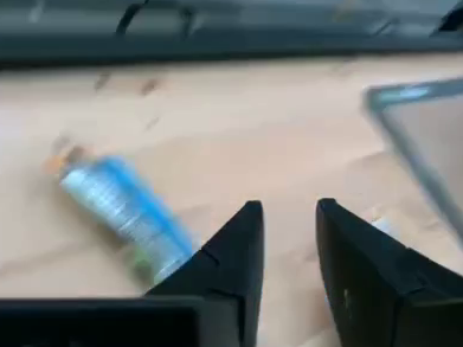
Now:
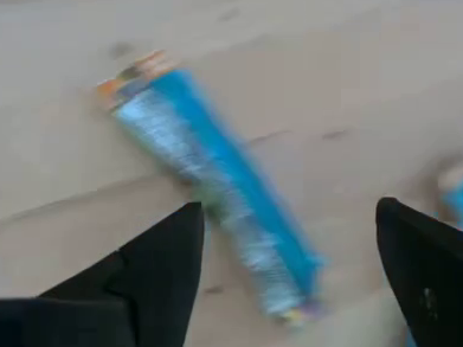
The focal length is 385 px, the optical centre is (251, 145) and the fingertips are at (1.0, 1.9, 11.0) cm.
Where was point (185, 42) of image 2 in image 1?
[119, 137]
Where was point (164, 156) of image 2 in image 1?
[104, 216]
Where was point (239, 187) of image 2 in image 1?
[169, 236]
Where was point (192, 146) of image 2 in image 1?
[127, 204]
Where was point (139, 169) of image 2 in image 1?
[73, 238]
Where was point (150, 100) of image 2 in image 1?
[92, 170]
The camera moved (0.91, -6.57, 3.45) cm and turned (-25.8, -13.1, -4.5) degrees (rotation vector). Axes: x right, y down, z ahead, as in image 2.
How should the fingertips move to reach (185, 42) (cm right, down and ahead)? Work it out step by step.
In image 1: (119, 137)
Lens distortion: small
Corrected for the turn = (119, 137) rotated by (25.8, 13.1, 4.5) degrees = (211, -54)
Parallax in y = -54 - 42 = -96 px
Pixels from centre = -54 - 145 = -199 px
Depth = (focal length × move down - pixels from centre × move ahead) / parallax = (385 × (-6.57) - (-199) × 3.45) / (-96) = (-2529.45 - (-686.55)) / (-96) = -1842.9 / (-96) = 19.2 cm
Right of the camera = (x - centre x) × depth / focal length = (185 - 251) × 19.2 / 385 = -3.3 cm
Down from the camera = (y - centre y) × depth / focal length = (42 - 145) × 19.2 / 385 = -5.1 cm
From the fingertips = (right, down, depth) - fingertips = (-3.3, -5.1, 19.2) - (1.0, 1.9, 11.0) = (-4.3, -7.0, 8.2) cm
Between the fingers? no
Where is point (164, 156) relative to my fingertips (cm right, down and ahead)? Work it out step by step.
In image 1: (104, 216)
Lens distortion: small
Corrected for the turn = (104, 216) rotated by (25.8, 13.1, 4.5) degrees = (199, 32)
Parallax in y = 32 - 156 = -124 px
Pixels from centre = 32 - 145 = -113 px
Depth = (focal length × move down - pixels from centre × move ahead) / parallax = (385 × (-6.57) - (-113) × 3.45) / (-124) = (-2529.45 - (-389.85)) / (-124) = -2139.6 / (-124) = 17.3 cm
Right of the camera = (x - centre x) × depth / focal length = (164 - 251) × 17.3 / 385 = -3.9 cm
Down from the camera = (y - centre y) × depth / focal length = (156 - 145) × 17.3 / 385 = 0.5 cm
From the fingertips = (right, down, depth) - fingertips = (-3.9, 0.5, 17.3) - (1.0, 1.9, 11.0) = (-4.9, -1.4, 6.3) cm
Between the fingers? no
